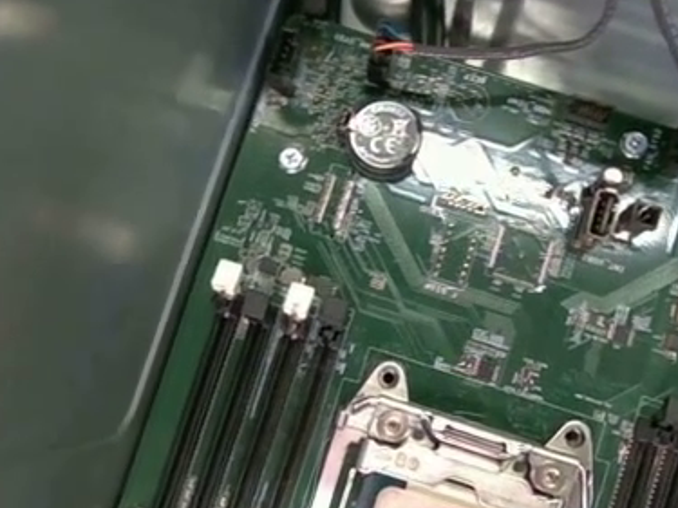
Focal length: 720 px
Length of the straight line joining pixel x=0, y=103 and the cover at pixel x=375, y=416 in m?
0.125 m

Length of the straight line joining pixel x=606, y=154 and pixel x=483, y=78 in m?
0.043 m

Length of the straight line joining pixel x=201, y=158 and pixel x=545, y=62 in m?
0.112 m

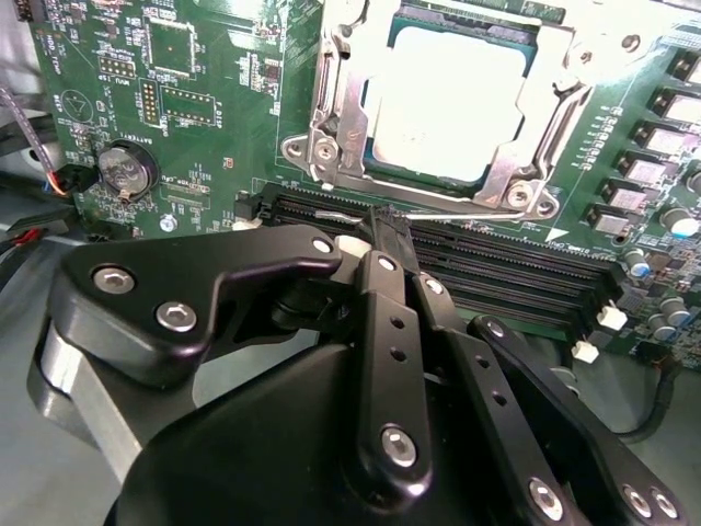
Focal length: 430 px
Length of the straight line joining the cpu cover at pixel x=515, y=166 and pixel x=269, y=35 in m?
0.090 m

Length of the straight line joining pixel x=139, y=45 and the thin silvery locking lever at pixel x=483, y=215 in m?
0.134 m

Length of the straight line joining pixel x=99, y=409 and pixel x=555, y=205 in m?
0.150 m

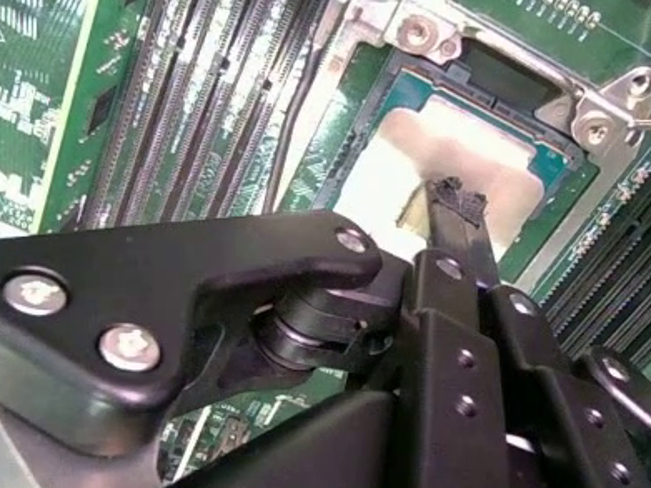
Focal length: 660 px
Length of the straight line joining pixel x=467, y=165 and pixel x=152, y=277 in m?
0.088 m

Length of the straight line joining pixel x=568, y=97 and pixel x=320, y=325 in m?
0.079 m

Length of the straight line joining pixel x=360, y=162 and pixel x=110, y=75 in m?
0.056 m

